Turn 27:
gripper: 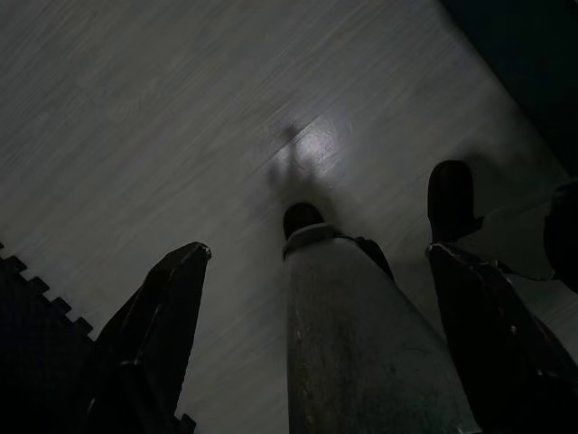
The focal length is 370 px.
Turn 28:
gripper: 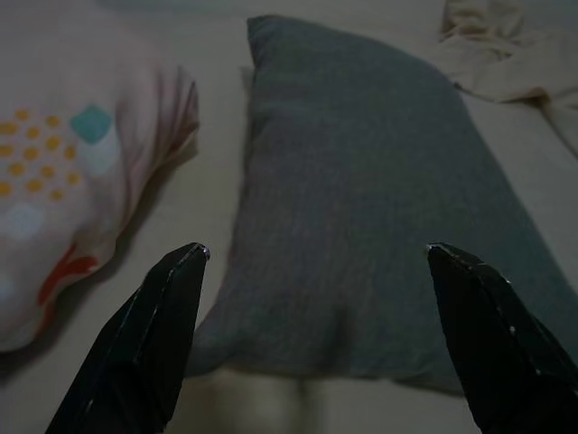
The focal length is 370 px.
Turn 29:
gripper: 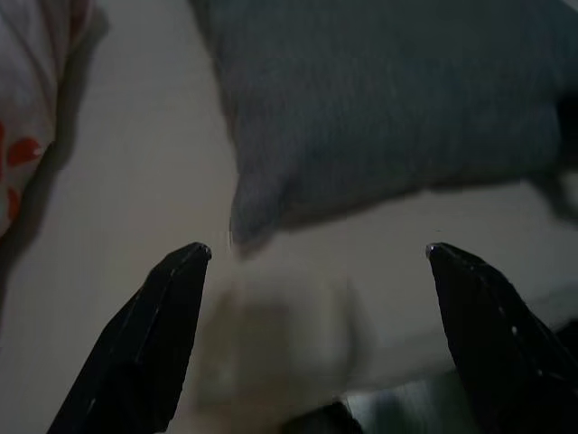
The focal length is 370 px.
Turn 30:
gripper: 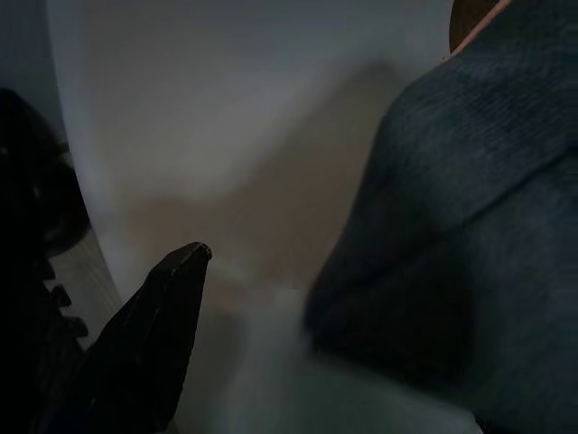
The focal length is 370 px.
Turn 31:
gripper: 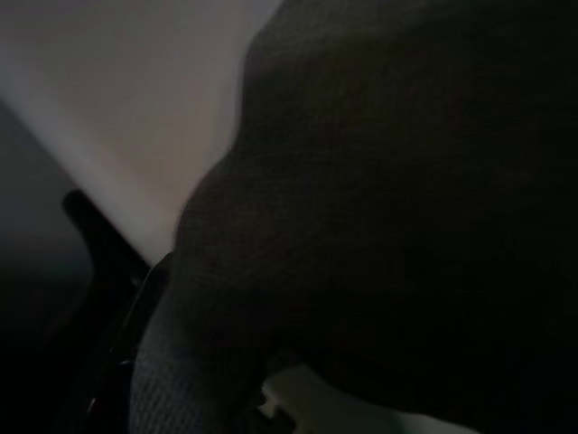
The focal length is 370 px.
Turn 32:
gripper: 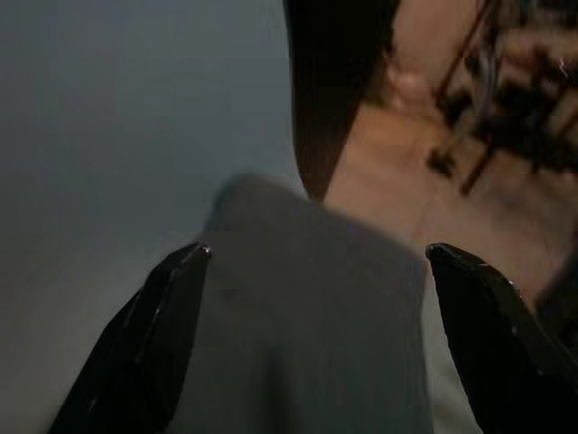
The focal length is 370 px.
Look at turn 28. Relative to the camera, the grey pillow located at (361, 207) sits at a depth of 22.6cm.
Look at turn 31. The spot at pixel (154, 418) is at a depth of 6.1cm.
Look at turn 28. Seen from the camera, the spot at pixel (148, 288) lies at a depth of 8.2cm.
